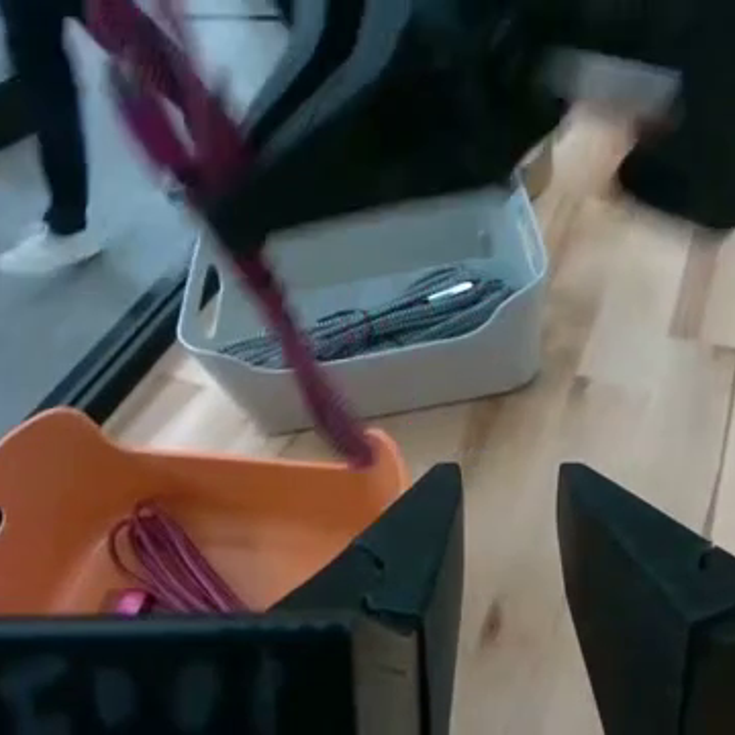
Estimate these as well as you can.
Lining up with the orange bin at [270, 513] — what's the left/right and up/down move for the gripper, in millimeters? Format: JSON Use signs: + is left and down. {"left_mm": 104, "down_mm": 129}
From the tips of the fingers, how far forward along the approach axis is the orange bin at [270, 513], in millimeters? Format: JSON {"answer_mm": 199}
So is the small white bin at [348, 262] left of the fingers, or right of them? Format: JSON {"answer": "left"}
